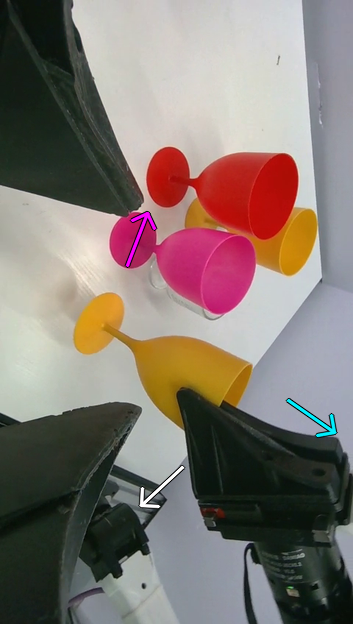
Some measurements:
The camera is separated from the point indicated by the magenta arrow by 425mm.
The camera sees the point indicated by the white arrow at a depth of 704mm.
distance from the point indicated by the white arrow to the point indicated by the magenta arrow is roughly 626mm
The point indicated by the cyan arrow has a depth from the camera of 706mm.
